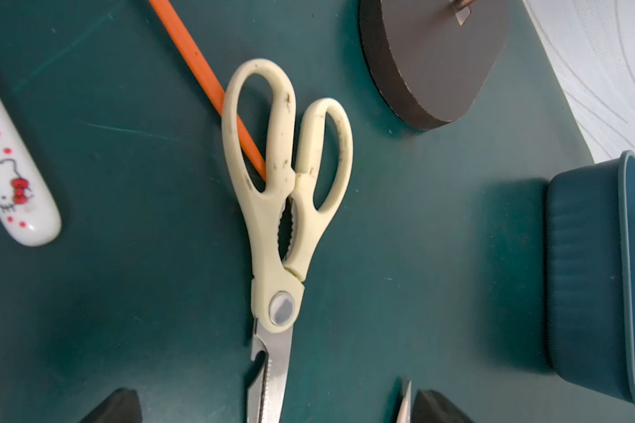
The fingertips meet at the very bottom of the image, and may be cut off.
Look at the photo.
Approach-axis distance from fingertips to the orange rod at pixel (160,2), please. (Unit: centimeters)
Around 9.3 cm.
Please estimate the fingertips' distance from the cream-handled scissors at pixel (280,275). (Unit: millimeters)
Around 59 mm.
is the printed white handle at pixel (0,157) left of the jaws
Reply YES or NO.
YES.
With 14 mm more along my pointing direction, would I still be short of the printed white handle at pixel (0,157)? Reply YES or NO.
YES.
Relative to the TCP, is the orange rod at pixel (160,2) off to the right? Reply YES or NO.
NO.
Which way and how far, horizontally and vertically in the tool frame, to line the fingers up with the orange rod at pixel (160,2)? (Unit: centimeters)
Left: 4.9 cm, up: 11.3 cm.
